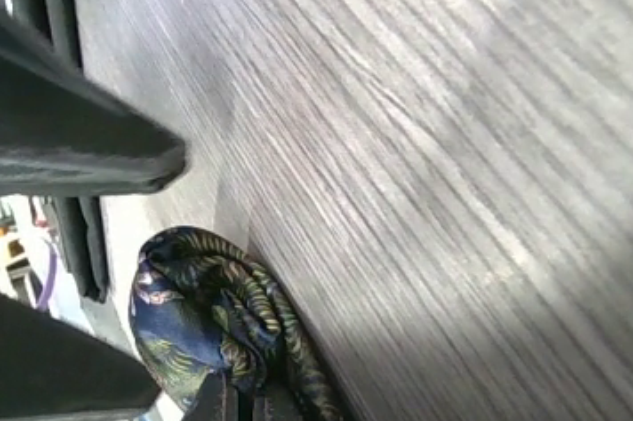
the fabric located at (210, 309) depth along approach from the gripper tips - 0.3 inches
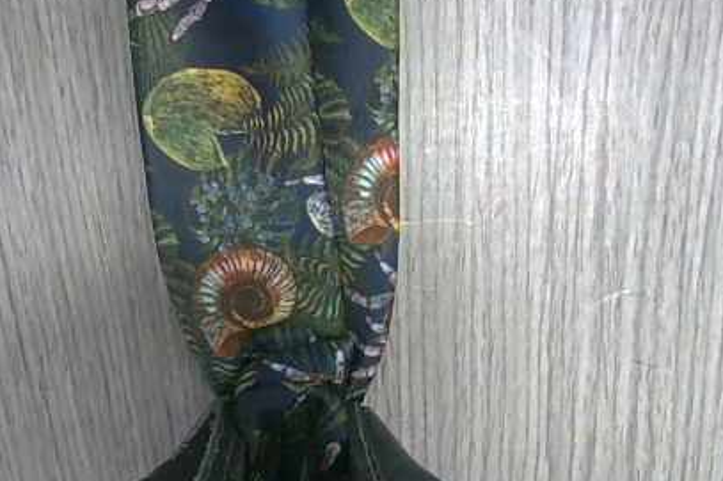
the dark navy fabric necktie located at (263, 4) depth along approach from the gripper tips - 1.5 inches
